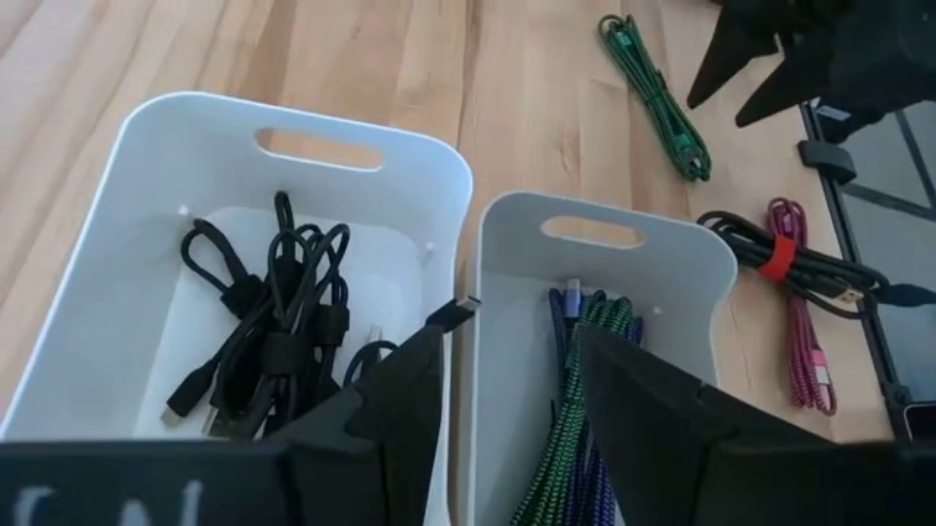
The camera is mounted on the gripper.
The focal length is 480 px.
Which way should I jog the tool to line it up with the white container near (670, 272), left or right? Should be right.
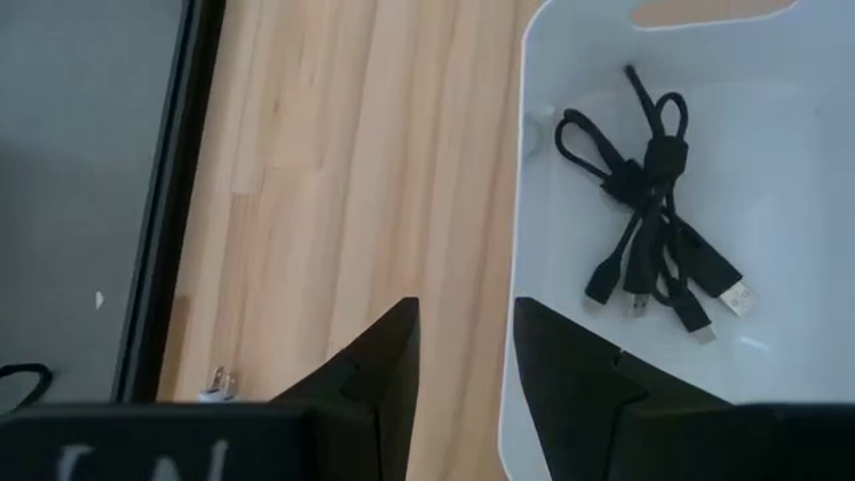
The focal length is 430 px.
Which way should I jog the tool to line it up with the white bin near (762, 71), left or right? Should be right.
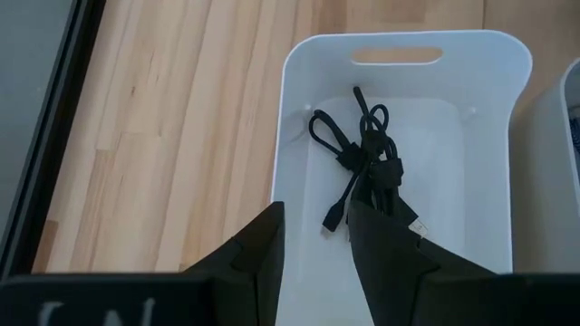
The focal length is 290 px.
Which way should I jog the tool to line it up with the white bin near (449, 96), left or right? Should be right.
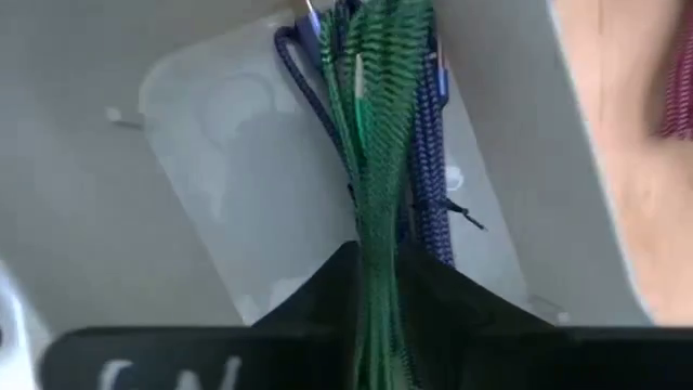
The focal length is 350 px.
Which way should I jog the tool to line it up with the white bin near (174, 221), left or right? Should be left.
